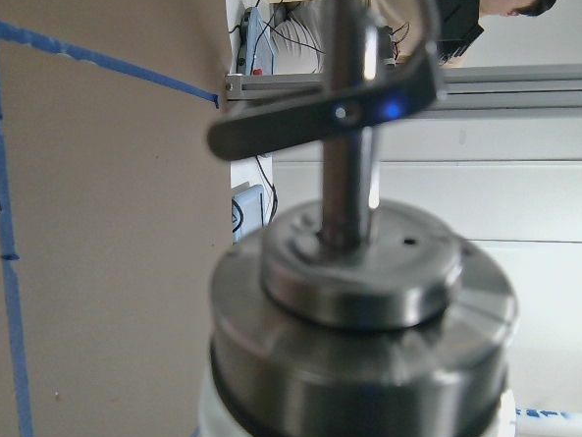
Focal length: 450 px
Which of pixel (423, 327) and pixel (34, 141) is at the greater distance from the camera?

Pixel (34, 141)

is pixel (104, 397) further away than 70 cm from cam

No

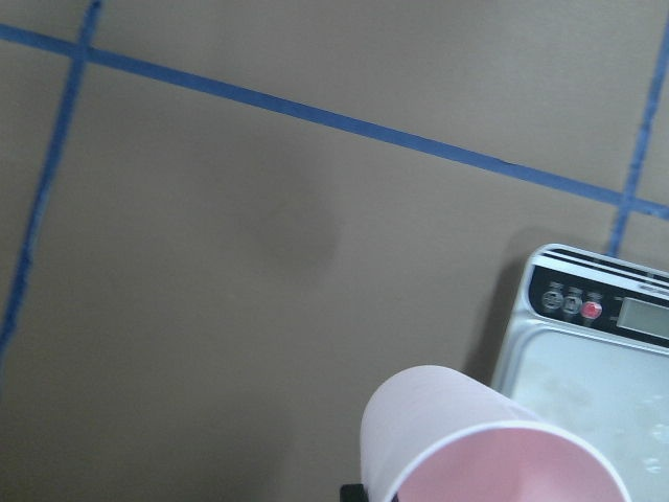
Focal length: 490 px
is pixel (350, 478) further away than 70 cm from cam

No

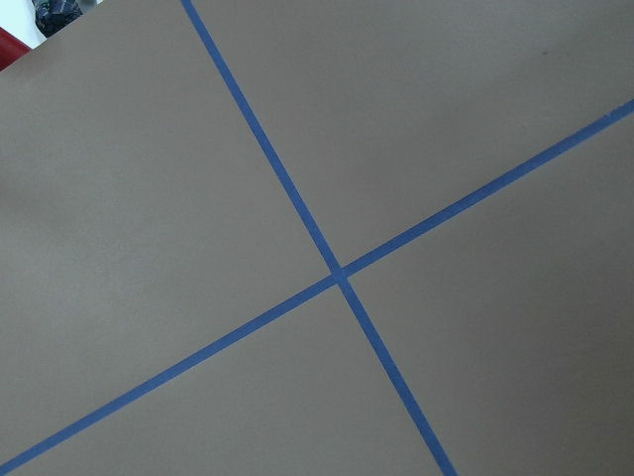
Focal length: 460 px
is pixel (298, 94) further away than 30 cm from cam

Yes

